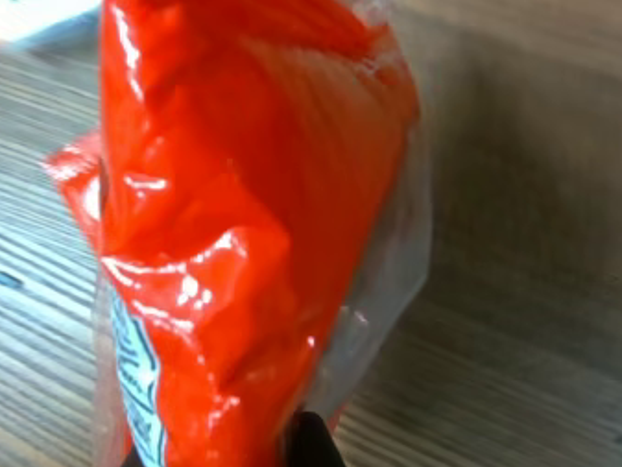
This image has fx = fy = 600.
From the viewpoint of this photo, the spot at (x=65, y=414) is 23.6 cm away.
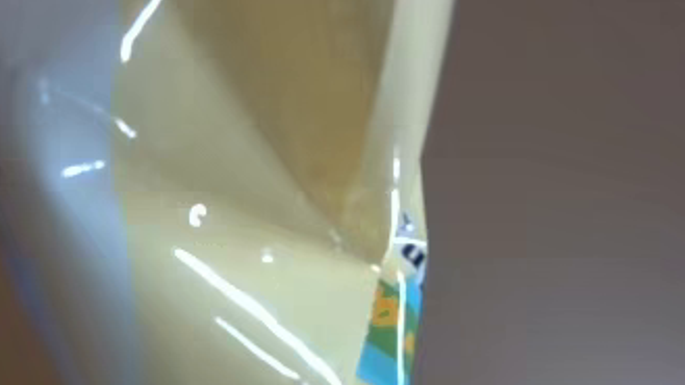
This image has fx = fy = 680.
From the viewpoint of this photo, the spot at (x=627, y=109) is 31.7 cm away.
